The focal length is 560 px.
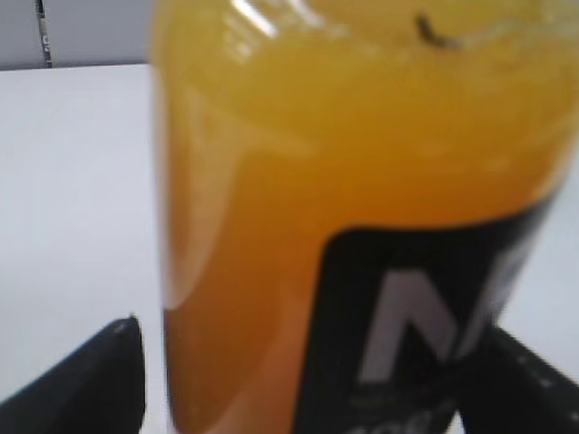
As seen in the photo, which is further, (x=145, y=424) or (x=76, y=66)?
(x=76, y=66)

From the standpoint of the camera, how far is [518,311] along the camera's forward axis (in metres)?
0.206

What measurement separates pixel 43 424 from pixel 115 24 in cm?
30.3

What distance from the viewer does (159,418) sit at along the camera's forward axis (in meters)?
0.165

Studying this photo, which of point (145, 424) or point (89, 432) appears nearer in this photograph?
point (89, 432)

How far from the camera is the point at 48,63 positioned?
0.334 metres

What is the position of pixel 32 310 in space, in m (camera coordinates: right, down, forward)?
(-0.084, 0.030, 0.186)

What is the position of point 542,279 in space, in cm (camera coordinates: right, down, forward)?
(9.9, 2.4, 22.1)

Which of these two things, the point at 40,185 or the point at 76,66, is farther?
the point at 76,66

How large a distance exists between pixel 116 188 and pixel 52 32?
144mm

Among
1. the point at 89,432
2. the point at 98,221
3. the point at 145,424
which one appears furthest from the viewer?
the point at 98,221

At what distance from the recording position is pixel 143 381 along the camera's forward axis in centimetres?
12.0

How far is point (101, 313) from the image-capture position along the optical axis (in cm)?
18.8

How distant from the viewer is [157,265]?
20.4cm

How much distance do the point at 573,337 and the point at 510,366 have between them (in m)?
0.121

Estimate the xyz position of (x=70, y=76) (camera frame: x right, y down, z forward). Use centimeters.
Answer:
(-12.4, -8.0, 32.2)

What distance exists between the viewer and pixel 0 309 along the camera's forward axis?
0.608ft

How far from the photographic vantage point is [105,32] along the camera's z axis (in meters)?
0.338

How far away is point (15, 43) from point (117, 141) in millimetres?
111

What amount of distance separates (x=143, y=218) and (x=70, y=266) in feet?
0.121

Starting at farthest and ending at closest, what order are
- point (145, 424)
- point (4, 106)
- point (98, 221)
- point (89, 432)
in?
point (4, 106)
point (98, 221)
point (145, 424)
point (89, 432)

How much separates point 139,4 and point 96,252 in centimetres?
18.6

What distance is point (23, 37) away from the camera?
1.071 ft
